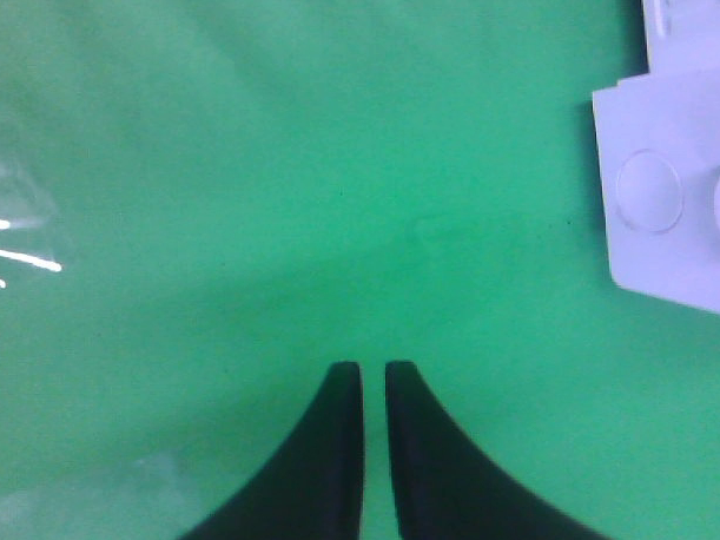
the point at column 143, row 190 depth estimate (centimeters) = 21.3
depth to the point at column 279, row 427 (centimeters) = 25.2
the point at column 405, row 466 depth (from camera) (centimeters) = 8.3
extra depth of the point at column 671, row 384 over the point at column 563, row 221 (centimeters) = 5.2
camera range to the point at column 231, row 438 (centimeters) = 24.5
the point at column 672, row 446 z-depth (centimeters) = 34.8
